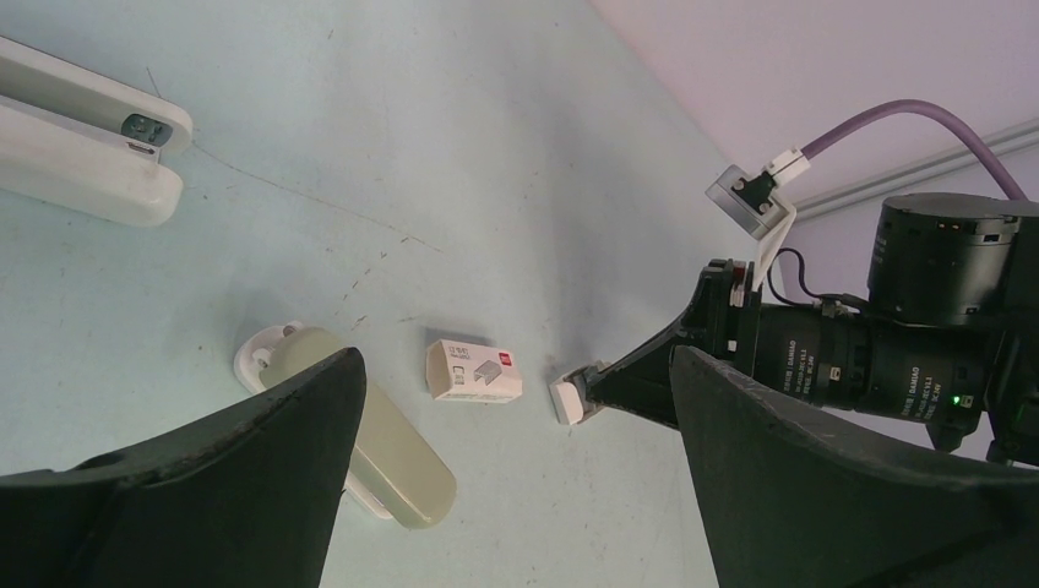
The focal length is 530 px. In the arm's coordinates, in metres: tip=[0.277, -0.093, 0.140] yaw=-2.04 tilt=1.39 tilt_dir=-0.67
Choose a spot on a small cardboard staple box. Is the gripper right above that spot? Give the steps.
Small cardboard staple box: pixel (471, 370)
Where the gripper would land: (297, 421)
Gap right in the image ≈ 0.082 m
Gap up in the image ≈ 0.036 m
Image right, in the arm's axes = (cos(yaw), sin(yaw)) = (cos(-2.04), sin(-2.04)) = (-0.452, -0.892)
Image up, in the arm's axes = (-sin(yaw), cos(yaw)) = (0.892, -0.452)
Move = gap right × image right + gap up × image up = 0.082 × (-0.452, -0.892) + 0.036 × (0.892, -0.452) = (-0.005, -0.089) m
New position = tip + move = (0.277, -0.093) + (-0.005, -0.089) = (0.272, -0.182) m
Distance to move = √((-0.005)² + (-0.089)²) = 0.089 m
Lined up (within 0.02 m)? 0.089 ≥ 0.02, so no
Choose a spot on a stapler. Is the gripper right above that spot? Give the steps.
Stapler: pixel (88, 131)
Where the gripper would land: (297, 421)
Gap right in the image ≈ -0.102 m
Gap up in the image ≈ 0.083 m
Image right, in the arm's axes = (cos(yaw), sin(yaw)) = (cos(-2.04), sin(-2.04)) = (-0.452, -0.892)
Image up, in the arm's axes = (-sin(yaw), cos(yaw)) = (0.892, -0.452)
Move = gap right × image right + gap up × image up = -0.102 × (-0.452, -0.892) + 0.083 × (0.892, -0.452) = (0.120, 0.053) m
New position = tip + move = (0.277, -0.093) + (0.120, 0.053) = (0.397, -0.040) m
Distance to move = √(0.120² + 0.053²) = 0.131 m
Lined up (within 0.02 m)? 0.131 ≥ 0.02, so no
